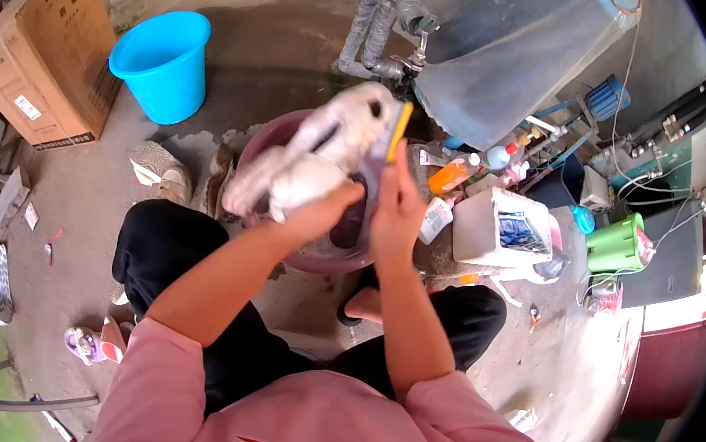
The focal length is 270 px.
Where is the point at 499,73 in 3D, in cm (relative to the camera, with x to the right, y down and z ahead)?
(34.0, -32.1, 47.5)

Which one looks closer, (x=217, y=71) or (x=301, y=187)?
(x=301, y=187)

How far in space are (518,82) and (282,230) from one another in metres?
0.591

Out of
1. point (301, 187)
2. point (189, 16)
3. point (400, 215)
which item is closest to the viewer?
point (301, 187)

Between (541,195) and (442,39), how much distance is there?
873 millimetres

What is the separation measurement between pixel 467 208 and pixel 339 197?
553mm

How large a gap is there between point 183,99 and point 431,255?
866 millimetres

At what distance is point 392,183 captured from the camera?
28.0 centimetres

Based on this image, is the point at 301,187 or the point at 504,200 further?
the point at 504,200

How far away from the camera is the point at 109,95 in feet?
2.021

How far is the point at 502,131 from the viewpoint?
0.616 meters

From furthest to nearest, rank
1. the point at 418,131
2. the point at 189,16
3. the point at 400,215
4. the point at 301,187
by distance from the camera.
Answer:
1. the point at 418,131
2. the point at 189,16
3. the point at 400,215
4. the point at 301,187

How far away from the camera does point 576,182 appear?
91.4cm

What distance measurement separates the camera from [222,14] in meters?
0.955

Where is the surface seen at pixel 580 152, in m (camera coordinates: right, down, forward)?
(2.291, -0.621, 1.902)

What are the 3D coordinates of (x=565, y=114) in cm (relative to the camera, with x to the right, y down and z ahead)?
(205.0, -94.2, 180.1)

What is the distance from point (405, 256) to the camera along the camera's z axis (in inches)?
10.97

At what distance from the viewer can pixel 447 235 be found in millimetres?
731

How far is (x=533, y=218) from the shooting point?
26.63 inches

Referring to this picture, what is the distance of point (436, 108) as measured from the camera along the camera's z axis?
66.7 centimetres

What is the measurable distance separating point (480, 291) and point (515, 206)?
0.921 ft

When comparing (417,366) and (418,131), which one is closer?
(417,366)

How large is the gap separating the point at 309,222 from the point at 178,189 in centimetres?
58.7
